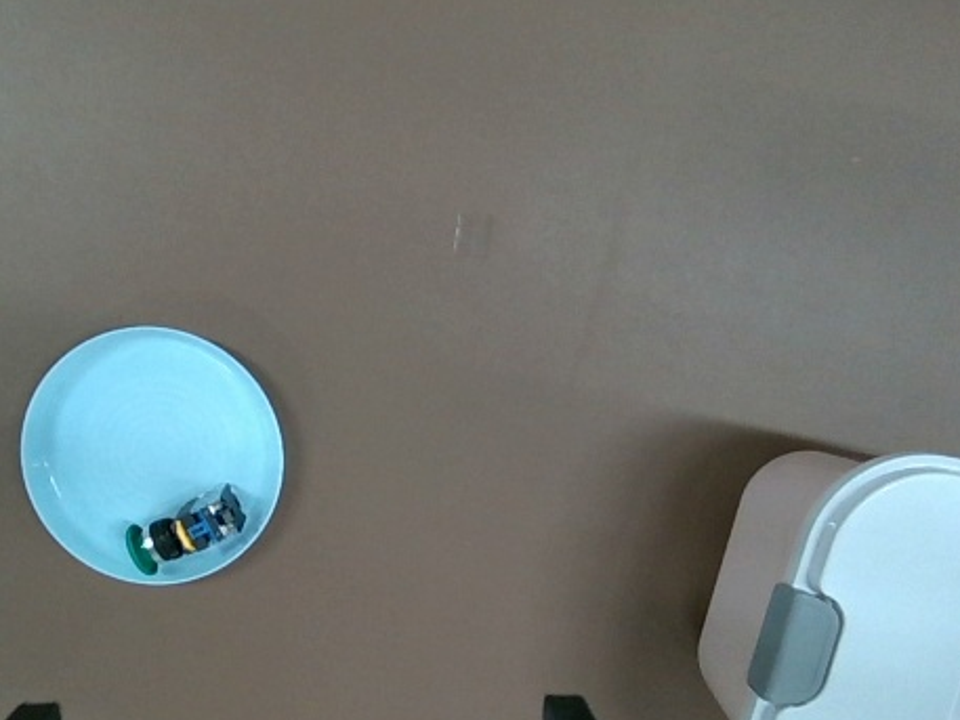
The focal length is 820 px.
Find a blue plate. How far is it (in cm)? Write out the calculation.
Pixel: (150, 418)
Edges: (22, 456), (282, 456)
Apparent span = 282 - 22 = 260 px
Actual span ≈ 18.6 cm
Depth = focal length · actual span / apparent span = 820 · 18.6 / 260 = 58.7 cm
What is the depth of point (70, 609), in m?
0.61
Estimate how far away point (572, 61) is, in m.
0.55
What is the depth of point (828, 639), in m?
0.44
